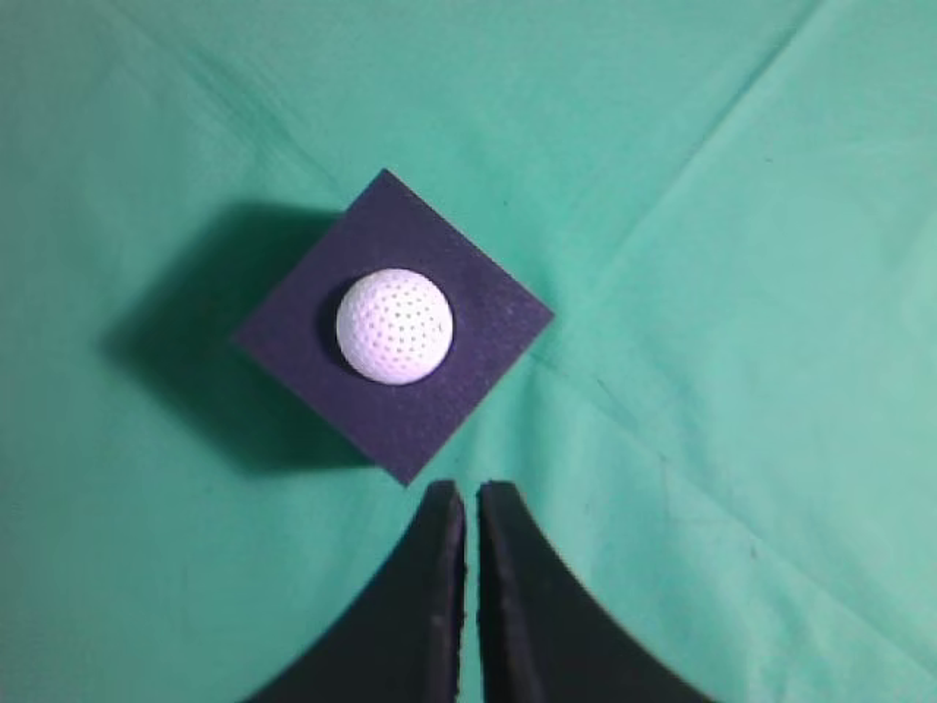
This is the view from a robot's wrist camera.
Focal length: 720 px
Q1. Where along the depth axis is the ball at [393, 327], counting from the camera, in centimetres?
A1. 23.9 centimetres or so.

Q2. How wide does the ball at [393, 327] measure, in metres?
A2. Approximately 0.040 metres.

